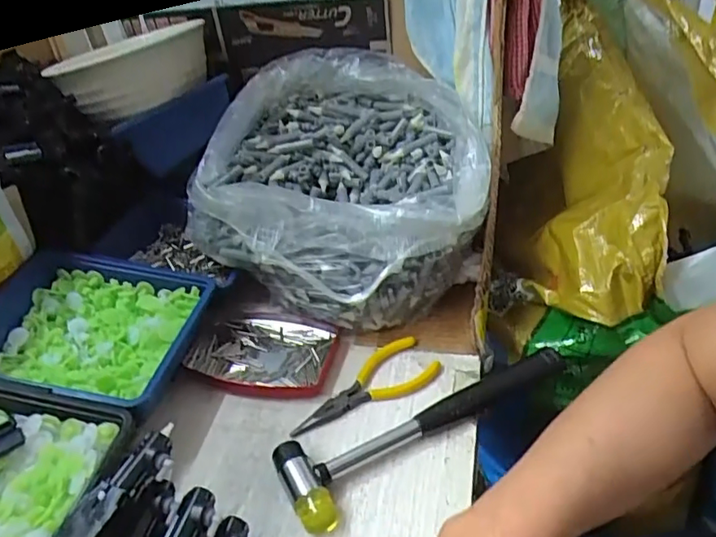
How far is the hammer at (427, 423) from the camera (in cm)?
41.4
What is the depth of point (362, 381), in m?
0.442
